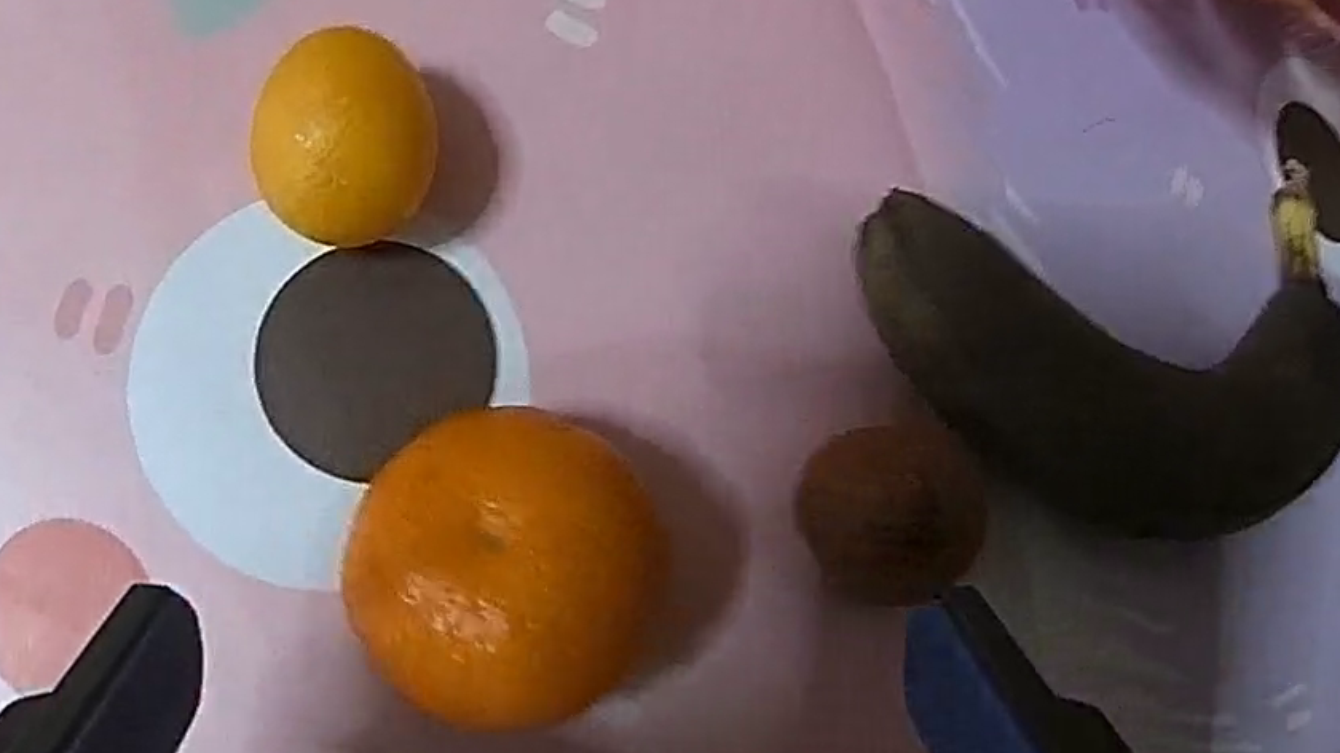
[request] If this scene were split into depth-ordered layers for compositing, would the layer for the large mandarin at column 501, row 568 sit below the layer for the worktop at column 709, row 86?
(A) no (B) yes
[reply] (A) no
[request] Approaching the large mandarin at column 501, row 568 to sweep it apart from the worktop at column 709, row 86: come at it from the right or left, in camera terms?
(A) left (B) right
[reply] (B) right
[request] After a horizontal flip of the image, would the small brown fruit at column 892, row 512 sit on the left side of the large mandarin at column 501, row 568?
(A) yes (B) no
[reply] (A) yes
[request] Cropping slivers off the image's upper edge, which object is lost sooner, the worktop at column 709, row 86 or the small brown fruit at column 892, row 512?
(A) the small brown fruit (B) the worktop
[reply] (B) the worktop
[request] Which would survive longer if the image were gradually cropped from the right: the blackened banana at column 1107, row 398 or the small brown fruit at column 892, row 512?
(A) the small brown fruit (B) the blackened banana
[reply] (A) the small brown fruit
